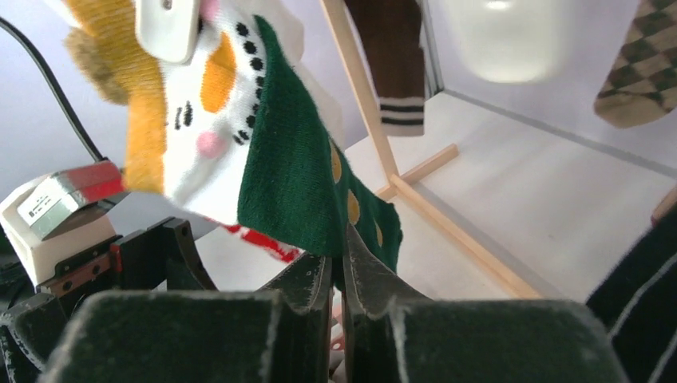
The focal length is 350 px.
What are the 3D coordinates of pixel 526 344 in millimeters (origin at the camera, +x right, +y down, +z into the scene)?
(17, 14, 31)

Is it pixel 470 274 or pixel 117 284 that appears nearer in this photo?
pixel 117 284

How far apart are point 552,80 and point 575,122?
0.08 m

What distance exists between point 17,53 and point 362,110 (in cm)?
54.9

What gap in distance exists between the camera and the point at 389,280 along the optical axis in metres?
0.08

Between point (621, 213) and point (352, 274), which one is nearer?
point (352, 274)

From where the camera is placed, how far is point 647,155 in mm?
484

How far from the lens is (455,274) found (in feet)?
1.52

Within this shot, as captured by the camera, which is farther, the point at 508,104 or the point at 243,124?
the point at 508,104

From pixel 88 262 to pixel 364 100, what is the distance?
0.39 m

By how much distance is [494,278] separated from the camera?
1.436 feet

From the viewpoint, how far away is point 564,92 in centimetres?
56.1

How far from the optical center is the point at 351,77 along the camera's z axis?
474 millimetres

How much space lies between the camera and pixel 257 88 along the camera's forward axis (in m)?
0.10

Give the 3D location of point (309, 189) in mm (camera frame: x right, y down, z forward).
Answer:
(-10, -1, 103)

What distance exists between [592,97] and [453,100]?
0.30 m

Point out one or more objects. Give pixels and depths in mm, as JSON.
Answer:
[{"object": "white clip", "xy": [168, 24], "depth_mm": 95}, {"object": "green sock", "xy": [296, 176], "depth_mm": 101}]

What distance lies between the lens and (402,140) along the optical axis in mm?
735
